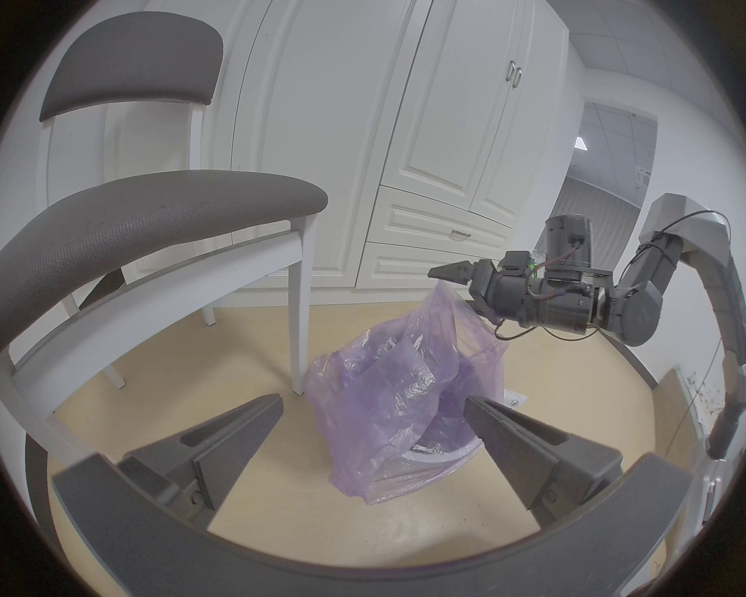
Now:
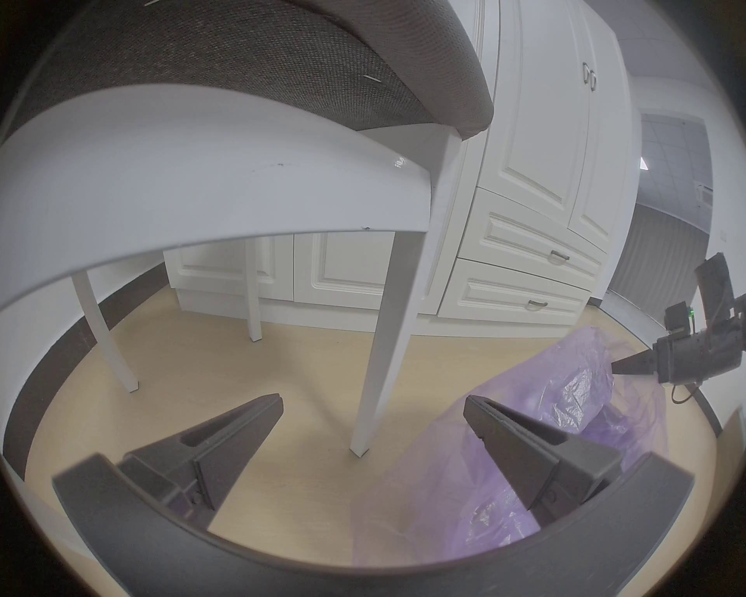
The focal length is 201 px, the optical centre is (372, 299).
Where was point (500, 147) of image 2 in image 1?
[402, 150]
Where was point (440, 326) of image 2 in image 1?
[358, 295]
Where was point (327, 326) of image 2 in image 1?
[267, 304]
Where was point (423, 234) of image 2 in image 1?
[300, 262]
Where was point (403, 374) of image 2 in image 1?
[330, 335]
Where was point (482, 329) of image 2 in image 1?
[396, 295]
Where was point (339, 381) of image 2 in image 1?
[281, 346]
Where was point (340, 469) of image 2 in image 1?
[288, 405]
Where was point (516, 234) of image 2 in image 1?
[417, 220]
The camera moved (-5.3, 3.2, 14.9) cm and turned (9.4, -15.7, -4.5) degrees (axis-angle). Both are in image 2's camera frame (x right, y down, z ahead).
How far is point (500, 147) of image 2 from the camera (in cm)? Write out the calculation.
Same point in image 1: (402, 150)
Lens distortion: too large to triangulate
Estimated depth ≈ 35.8 cm
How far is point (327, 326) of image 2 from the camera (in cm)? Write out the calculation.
Same point in image 1: (267, 304)
Lens distortion: too large to triangulate
Estimated depth ≈ 56.5 cm
